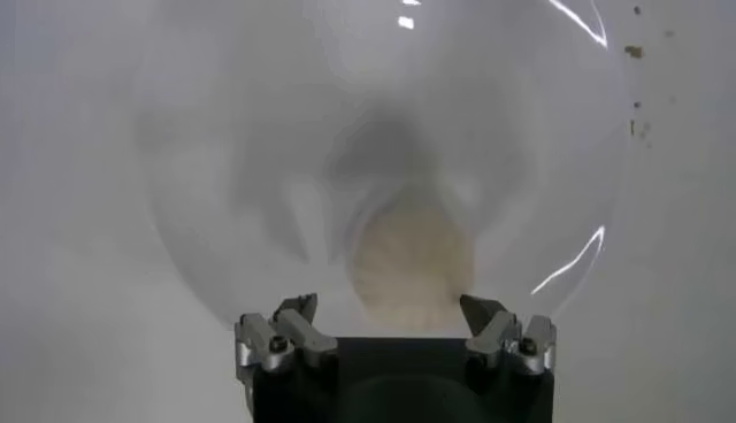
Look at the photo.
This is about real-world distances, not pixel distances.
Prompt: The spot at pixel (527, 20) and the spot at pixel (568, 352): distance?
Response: 9.6 in

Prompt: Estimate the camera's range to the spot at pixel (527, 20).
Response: 10.1 in

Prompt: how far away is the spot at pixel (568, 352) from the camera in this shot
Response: 11.2 in

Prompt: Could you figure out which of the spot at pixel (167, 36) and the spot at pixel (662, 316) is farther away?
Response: The spot at pixel (662, 316)

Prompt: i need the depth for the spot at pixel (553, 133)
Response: 10.6 in

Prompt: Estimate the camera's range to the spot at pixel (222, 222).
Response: 9.6 in

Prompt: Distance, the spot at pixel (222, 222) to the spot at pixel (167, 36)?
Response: 4.5 in

